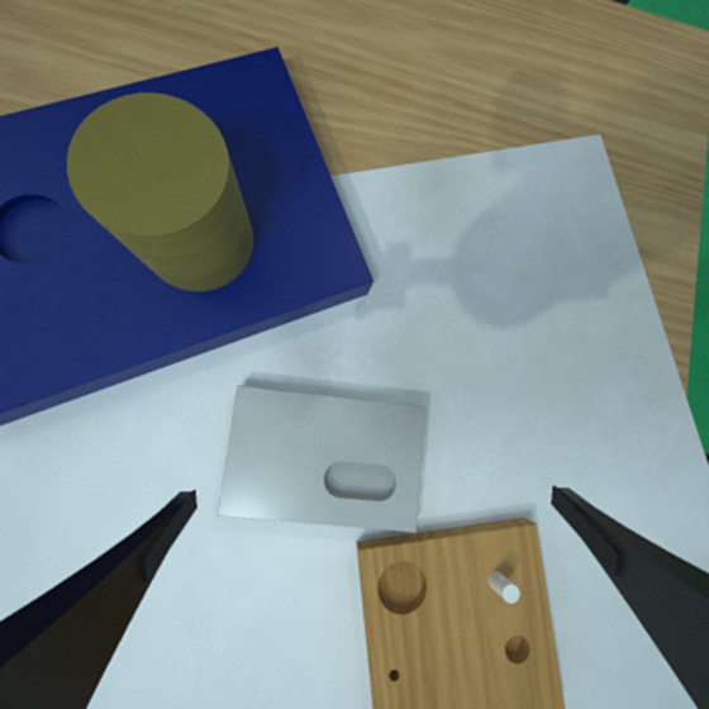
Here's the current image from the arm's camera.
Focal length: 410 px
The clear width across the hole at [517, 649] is 1.3 centimetres.
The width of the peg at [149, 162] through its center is 5.3 centimetres.
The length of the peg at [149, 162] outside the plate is 6.3 centimetres.
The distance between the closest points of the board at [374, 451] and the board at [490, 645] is 0.4 centimetres.
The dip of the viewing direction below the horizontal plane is 80 deg.
